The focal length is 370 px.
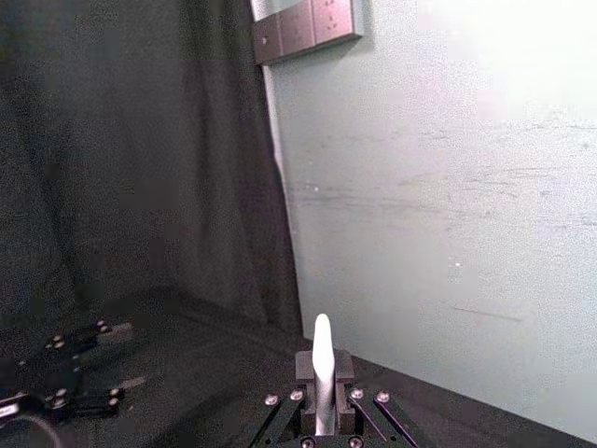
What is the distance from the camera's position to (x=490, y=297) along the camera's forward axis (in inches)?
26.20

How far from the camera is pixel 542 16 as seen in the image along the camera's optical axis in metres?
0.52

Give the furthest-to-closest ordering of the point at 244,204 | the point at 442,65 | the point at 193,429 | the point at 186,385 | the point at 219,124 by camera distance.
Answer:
the point at 244,204 > the point at 219,124 > the point at 442,65 > the point at 186,385 > the point at 193,429

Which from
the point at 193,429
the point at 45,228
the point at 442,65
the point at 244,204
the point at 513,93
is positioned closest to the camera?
the point at 193,429

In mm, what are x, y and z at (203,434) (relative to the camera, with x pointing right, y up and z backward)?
(-105, -233, -405)

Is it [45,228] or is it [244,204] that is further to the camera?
[244,204]

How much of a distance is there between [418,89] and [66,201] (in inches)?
27.50

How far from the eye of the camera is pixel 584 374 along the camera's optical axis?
60.0 centimetres

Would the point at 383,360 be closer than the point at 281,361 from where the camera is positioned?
No

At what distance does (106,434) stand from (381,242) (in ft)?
1.90

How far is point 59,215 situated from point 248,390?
522 millimetres

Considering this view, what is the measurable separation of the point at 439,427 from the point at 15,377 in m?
0.41

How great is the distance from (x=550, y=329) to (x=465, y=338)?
14.8 cm

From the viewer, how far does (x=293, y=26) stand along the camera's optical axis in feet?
2.44

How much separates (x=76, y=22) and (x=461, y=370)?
999mm

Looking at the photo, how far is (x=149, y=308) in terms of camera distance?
743 millimetres

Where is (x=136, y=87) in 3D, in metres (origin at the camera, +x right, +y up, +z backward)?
(-0.332, 0.282, -0.749)

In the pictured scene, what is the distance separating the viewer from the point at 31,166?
0.66 meters

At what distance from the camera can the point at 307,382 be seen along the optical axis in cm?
13.9

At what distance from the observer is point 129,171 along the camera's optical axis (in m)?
0.78

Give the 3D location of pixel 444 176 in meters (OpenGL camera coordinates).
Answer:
(0.266, 0.087, -0.665)

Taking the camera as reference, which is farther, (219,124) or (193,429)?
(219,124)

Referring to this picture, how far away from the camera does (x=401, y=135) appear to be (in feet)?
2.29
